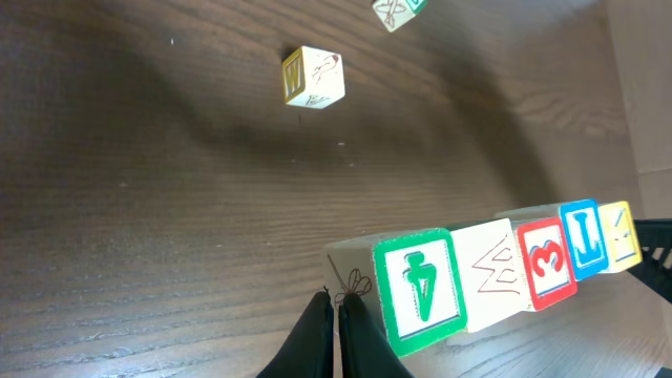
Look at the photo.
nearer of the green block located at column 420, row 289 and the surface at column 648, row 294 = the green block located at column 420, row 289
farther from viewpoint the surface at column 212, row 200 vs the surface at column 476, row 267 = the surface at column 212, row 200
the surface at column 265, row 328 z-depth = 0.210m
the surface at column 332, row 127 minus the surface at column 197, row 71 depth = 0.055m
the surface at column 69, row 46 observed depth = 0.169m
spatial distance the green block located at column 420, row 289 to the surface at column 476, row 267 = 0.022m
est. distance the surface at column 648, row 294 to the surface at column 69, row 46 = 0.977m
